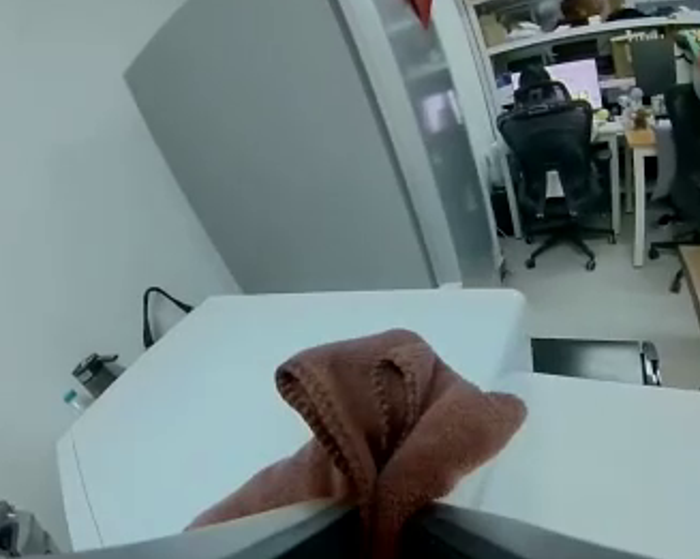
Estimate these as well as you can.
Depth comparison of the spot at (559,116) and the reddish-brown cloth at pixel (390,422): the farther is the spot at (559,116).
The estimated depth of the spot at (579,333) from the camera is 142.2 centimeters.
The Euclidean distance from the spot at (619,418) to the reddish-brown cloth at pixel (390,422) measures 40.3 centimeters.
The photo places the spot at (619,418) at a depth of 29.9 centimeters.
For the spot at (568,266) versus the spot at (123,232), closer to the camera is the spot at (123,232).
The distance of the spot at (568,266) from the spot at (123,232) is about 229.2 centimeters.
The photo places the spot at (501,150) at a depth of 220.0 centimeters.
